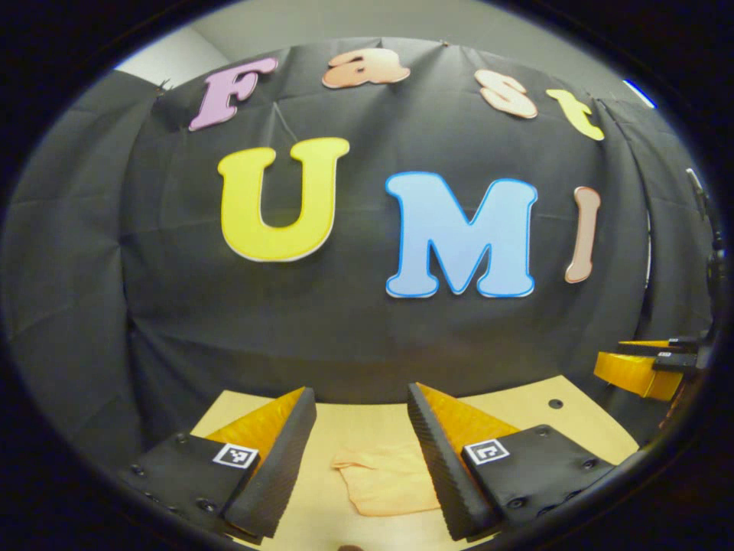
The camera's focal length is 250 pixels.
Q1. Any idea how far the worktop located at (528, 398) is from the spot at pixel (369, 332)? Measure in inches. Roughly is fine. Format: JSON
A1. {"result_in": 13}

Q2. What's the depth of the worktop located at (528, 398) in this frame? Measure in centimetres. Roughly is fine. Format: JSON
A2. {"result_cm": 31}

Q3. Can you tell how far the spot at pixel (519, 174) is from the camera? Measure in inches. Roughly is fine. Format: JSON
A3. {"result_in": 11}

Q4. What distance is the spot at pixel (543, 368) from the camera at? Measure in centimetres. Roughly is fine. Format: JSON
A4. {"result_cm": 35}

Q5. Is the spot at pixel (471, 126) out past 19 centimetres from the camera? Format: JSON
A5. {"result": true}

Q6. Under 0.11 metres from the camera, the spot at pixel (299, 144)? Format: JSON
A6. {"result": false}

